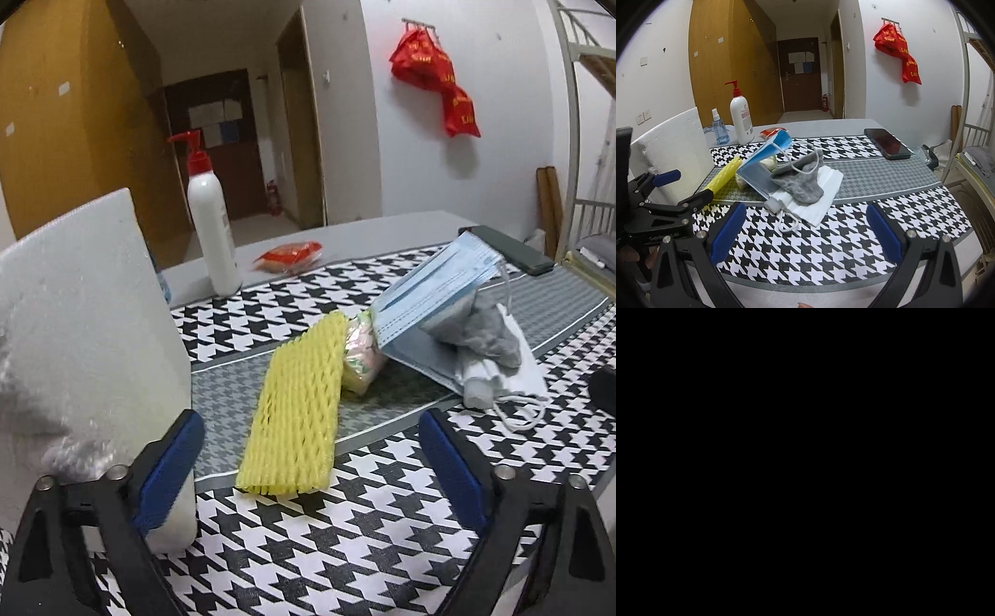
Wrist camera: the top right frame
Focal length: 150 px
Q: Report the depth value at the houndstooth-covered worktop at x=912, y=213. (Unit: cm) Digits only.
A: 16.6
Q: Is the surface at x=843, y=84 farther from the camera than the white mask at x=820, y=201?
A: Yes
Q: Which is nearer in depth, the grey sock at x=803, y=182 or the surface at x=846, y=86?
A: grey sock at x=803, y=182
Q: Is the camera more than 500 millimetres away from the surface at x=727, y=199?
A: No
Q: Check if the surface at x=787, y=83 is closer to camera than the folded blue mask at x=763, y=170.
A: No
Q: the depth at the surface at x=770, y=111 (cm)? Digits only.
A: 259.1
